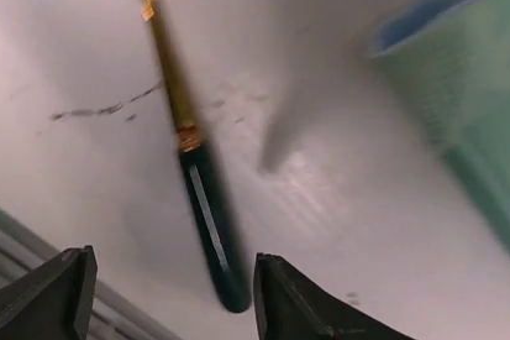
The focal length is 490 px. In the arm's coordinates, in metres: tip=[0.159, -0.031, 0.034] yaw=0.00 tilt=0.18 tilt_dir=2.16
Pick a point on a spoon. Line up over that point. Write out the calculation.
Spoon: pixel (166, 67)
Going straight down, the gripper lands at: (182, 196)
Gap right in the image ≈ -0.004 m
Gap up in the image ≈ 0.049 m
Image right, in the arm's axes = (cos(yaw), sin(yaw)) = (cos(0.00), sin(0.00)) = (1.000, 0.000)
Image up, in the arm's axes = (-sin(yaw), cos(yaw)) = (0.000, 1.000)
Move = gap right * image right + gap up * image up = -0.004 * (1.000, 0.000) + 0.049 * (0.000, 1.000) = (-0.004, 0.049) m
Target = tip + move = (0.159, -0.031) + (-0.004, 0.049) = (0.155, 0.018) m
Distance to move = sqrt((-0.004)^2 + 0.049^2) = 0.049 m
Lined up before the move (within 0.02 m)? 0.049 >= 0.02, so no
